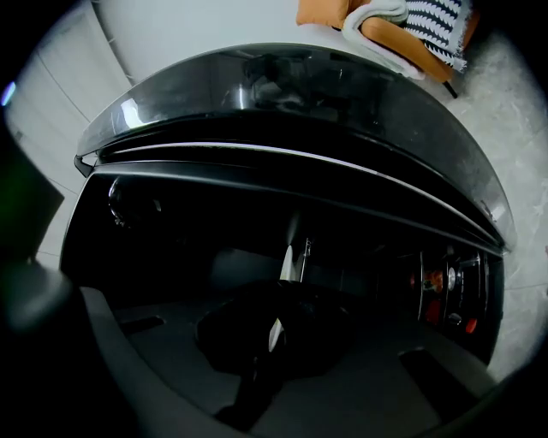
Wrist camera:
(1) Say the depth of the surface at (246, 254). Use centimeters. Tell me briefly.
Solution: Roughly 33.8 centimetres from the viewpoint.
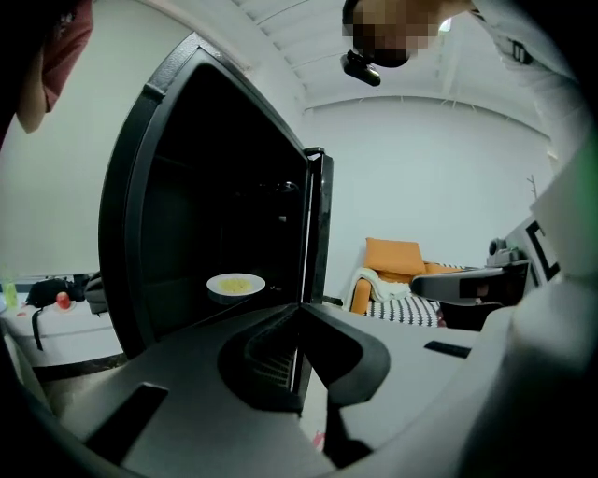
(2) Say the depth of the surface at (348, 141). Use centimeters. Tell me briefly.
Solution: Roughly 149.3 centimetres from the viewpoint.
